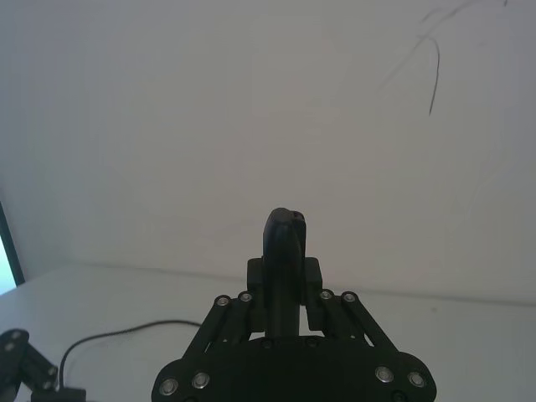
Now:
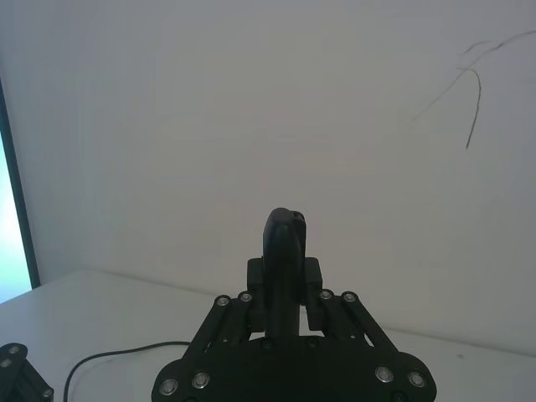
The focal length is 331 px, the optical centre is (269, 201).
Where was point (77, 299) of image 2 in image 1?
[64, 290]
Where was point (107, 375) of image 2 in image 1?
[101, 356]
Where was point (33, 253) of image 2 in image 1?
[14, 251]
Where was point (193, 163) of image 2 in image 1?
[169, 147]
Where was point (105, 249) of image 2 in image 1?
[88, 240]
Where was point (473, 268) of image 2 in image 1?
[442, 227]
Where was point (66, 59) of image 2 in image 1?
[28, 48]
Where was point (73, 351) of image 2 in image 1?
[64, 337]
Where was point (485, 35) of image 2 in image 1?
[440, 3]
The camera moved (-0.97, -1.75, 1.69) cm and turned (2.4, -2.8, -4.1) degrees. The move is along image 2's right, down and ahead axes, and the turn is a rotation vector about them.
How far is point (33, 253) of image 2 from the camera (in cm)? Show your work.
Same point in image 1: (14, 251)
Lens distortion: small
Without the rotation = (14, 251) rotated by (-2.4, 2.8, 4.1) degrees = (34, 246)
Shift in y = 246 - 253 = -7 px, too small to triangulate
Depth ~ 86.4 cm
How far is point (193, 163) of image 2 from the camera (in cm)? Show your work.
Same point in image 1: (169, 147)
Lens distortion: small
Without the rotation = (169, 147) rotated by (-2.4, 2.8, 4.1) degrees = (190, 155)
Shift in y = 155 - 163 = -8 px, too small to triangulate
Depth ~ 62.0 cm
